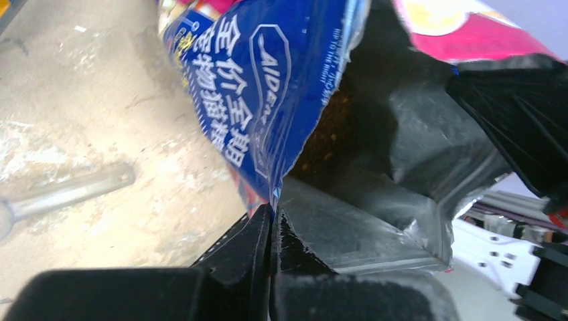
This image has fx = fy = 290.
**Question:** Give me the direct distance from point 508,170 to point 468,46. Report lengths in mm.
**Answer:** 94

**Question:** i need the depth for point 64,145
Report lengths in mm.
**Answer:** 308

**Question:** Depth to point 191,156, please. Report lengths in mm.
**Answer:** 399

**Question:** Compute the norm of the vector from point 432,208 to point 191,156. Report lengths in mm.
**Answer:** 307

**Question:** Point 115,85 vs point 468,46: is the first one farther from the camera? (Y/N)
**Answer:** Y

